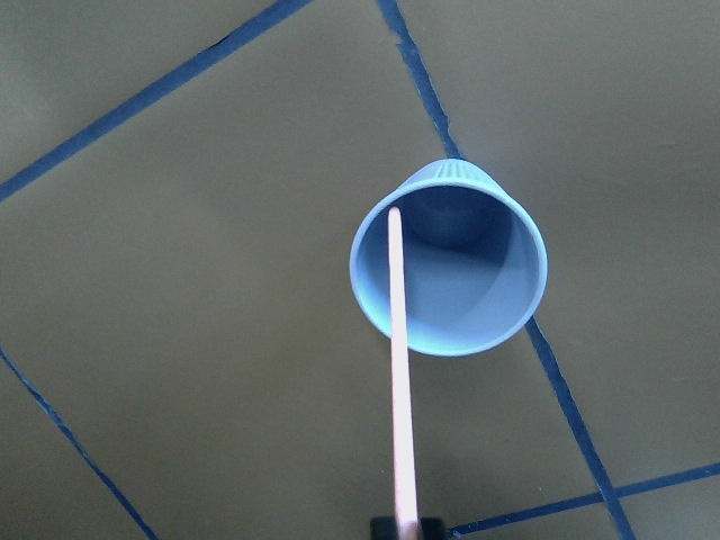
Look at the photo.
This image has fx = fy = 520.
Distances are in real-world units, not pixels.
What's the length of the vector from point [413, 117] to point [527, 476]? 27.5 cm
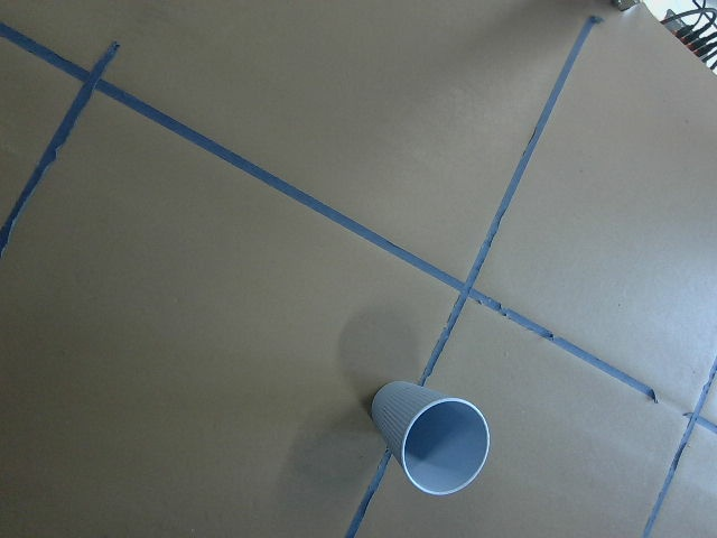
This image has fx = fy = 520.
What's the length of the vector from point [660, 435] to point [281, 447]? 49.2 cm
